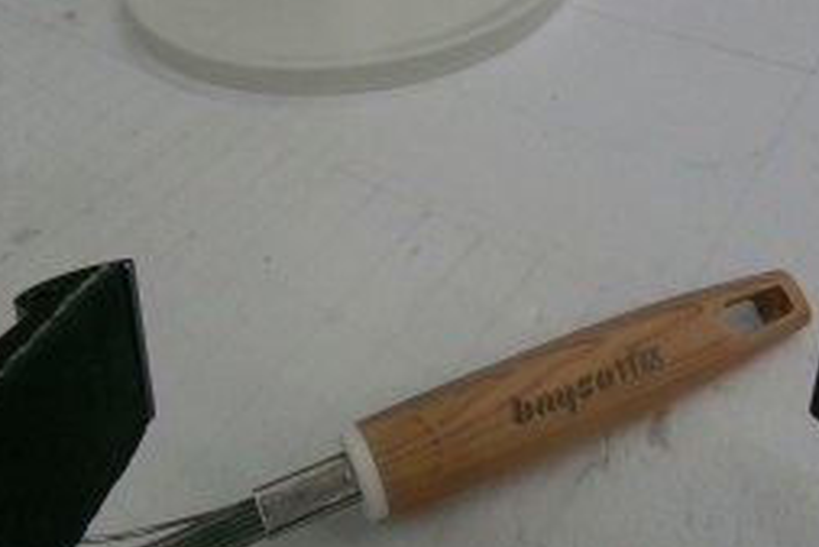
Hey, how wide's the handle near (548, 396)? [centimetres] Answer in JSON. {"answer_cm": 2.1}
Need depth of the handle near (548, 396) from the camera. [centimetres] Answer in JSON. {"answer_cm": 15.3}
